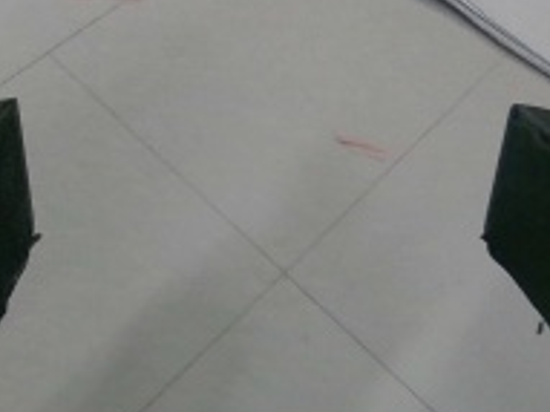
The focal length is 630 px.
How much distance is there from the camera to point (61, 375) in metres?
0.134

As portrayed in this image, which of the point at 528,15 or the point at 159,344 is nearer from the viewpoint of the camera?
the point at 159,344

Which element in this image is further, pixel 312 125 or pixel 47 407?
pixel 312 125

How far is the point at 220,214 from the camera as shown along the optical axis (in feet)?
0.511

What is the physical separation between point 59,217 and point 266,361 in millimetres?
61

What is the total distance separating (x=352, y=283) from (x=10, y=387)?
0.266ft

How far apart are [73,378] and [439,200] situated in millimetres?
99

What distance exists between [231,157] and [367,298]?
4.9 centimetres

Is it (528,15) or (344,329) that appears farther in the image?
(528,15)

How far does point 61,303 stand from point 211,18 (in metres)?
0.094

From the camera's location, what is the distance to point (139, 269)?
0.482 feet

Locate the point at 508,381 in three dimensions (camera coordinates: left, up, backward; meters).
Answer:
(-0.051, -0.039, -0.145)

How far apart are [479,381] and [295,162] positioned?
0.222 feet

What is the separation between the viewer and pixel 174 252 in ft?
0.492

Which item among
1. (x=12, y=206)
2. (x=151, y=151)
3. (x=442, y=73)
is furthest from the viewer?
(x=442, y=73)

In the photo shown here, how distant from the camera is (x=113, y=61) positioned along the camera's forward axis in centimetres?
17.3

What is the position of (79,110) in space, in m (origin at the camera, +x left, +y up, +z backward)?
(0.053, 0.026, -0.165)

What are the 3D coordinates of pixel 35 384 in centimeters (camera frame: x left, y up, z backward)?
(5.2, -3.9, -13.2)

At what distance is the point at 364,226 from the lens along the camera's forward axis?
0.519 feet

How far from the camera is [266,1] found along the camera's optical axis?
0.188 meters

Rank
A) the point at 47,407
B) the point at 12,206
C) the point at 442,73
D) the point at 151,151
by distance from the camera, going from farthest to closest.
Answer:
the point at 442,73 > the point at 151,151 > the point at 47,407 > the point at 12,206

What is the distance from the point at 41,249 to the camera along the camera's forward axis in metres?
0.146

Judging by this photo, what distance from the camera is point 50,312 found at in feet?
0.458
